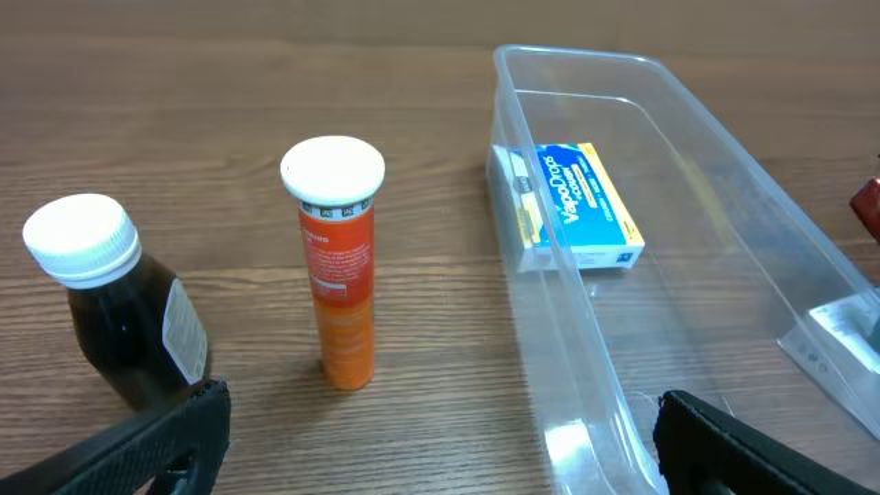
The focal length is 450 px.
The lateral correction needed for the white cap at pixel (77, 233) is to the left.
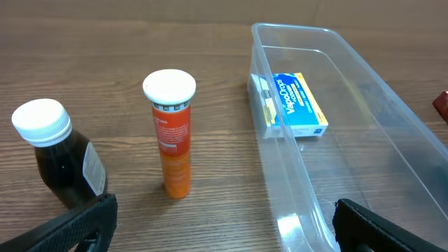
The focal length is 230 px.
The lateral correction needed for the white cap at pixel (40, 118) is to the left.
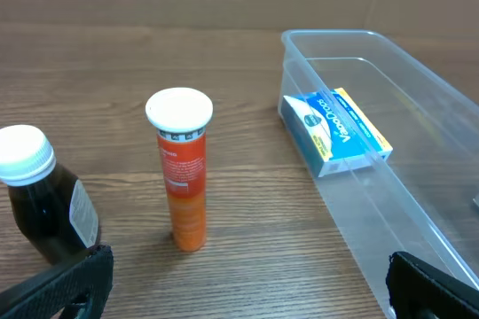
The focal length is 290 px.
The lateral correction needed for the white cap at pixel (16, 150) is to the left.
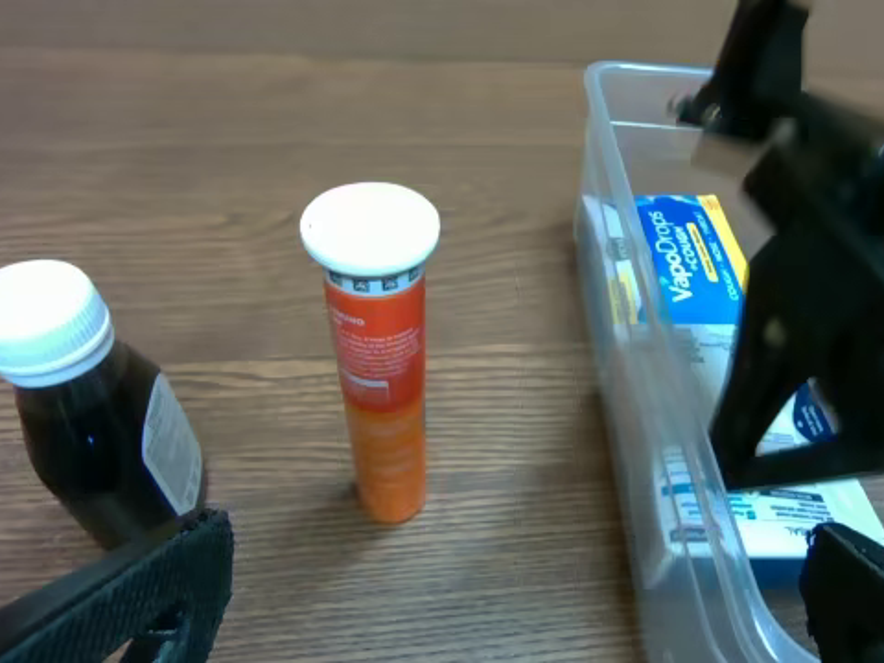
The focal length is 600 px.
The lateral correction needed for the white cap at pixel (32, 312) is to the left.
